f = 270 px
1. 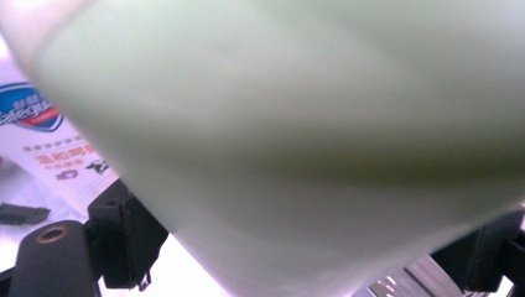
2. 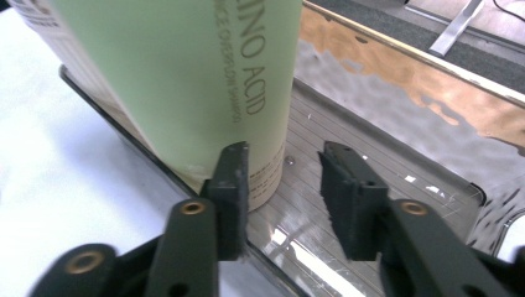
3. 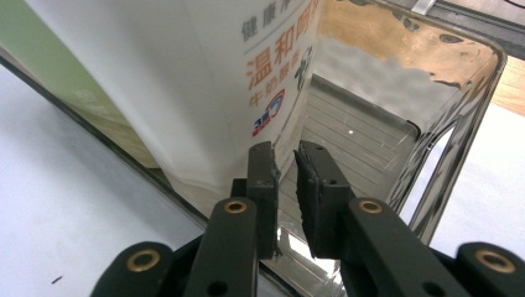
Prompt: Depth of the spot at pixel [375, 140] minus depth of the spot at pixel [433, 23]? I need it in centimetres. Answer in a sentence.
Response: Measured from the camera, the spot at pixel [375, 140] sits behind the spot at pixel [433, 23] by 4.8 cm.

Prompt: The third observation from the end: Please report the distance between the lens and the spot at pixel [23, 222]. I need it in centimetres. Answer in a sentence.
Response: The camera sees the spot at pixel [23, 222] at a depth of 26.9 cm.

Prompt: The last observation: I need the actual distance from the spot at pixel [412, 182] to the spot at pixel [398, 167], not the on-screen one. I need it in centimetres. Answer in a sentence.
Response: The spot at pixel [412, 182] and the spot at pixel [398, 167] are 2.3 cm apart.

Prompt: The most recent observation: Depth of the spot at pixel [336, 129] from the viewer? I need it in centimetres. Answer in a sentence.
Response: The spot at pixel [336, 129] lies at roughly 19.9 cm from the camera.

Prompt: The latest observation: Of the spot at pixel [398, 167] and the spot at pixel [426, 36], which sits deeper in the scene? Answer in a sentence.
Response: Comparing the spot at pixel [426, 36] and the spot at pixel [398, 167], the more distant object is the spot at pixel [398, 167].

